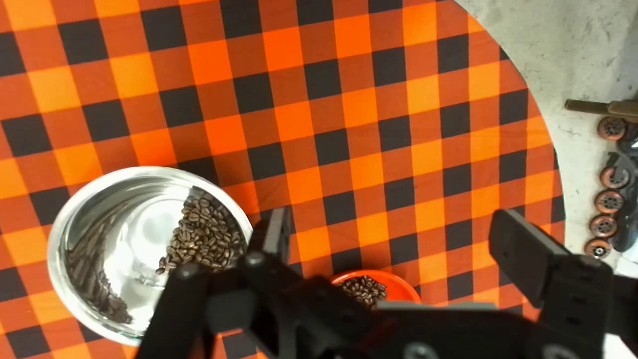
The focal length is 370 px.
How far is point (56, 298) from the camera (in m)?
0.435
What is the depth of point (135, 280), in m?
0.432
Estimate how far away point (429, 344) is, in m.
0.075
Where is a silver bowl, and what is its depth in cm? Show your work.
Location: (118, 217)
Edge pixels: (66, 307), (203, 178)
Size in the image = sqrt((203 - 66)^2 + (307 - 178)^2) = 188 px
Actual size ≈ 19.0 cm
Distance = focal length * actual size / size in the image = 370 * 19.0 / 188 = 37.4 cm
